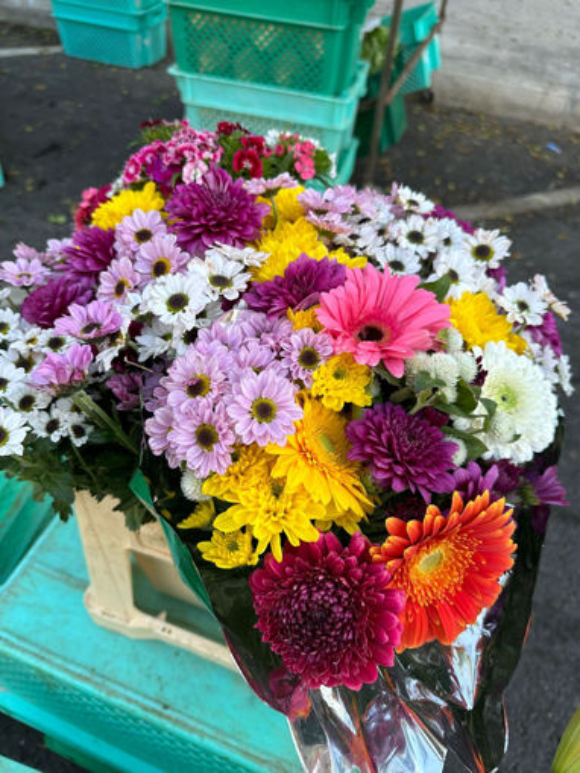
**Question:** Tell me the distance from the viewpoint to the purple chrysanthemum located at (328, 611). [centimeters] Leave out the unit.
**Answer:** 58.9

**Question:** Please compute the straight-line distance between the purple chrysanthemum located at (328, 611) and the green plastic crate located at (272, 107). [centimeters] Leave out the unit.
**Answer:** 151.0

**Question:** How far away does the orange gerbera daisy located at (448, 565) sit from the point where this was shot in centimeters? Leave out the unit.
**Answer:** 62.4

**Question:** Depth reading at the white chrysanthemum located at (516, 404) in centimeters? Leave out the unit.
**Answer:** 67.2

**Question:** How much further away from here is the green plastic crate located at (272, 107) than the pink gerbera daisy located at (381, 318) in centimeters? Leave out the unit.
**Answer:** 128.0

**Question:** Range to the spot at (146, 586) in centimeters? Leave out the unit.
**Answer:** 101.6

